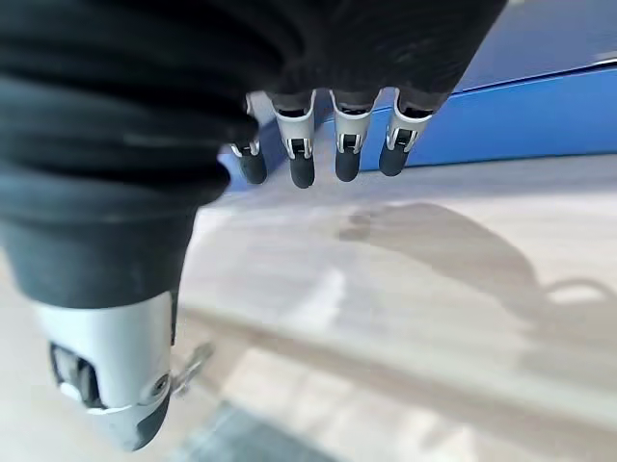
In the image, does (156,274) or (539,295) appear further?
(539,295)

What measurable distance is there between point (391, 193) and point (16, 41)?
245 millimetres

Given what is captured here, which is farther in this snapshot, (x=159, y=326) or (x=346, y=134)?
(x=346, y=134)

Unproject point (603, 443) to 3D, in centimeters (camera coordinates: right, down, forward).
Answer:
(11.3, 7.3, 10.6)

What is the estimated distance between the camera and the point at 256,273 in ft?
0.802

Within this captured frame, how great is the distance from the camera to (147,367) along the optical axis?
0.093 metres

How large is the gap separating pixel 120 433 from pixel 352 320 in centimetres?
12.4

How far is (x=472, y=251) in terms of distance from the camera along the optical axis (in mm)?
180

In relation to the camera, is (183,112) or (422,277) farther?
(422,277)

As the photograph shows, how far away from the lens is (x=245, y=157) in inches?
6.67

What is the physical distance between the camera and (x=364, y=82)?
0.077 meters

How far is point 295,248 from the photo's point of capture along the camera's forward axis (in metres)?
0.246

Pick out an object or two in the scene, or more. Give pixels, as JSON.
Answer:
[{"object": "blue band", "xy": [540, 107]}]

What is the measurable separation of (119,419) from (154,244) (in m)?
0.072

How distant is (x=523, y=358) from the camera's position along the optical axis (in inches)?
5.25

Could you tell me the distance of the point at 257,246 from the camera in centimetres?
26.9

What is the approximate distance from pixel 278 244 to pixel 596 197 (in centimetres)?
20.9

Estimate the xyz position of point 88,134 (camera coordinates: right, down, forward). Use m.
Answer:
(-0.030, -0.016, 0.044)
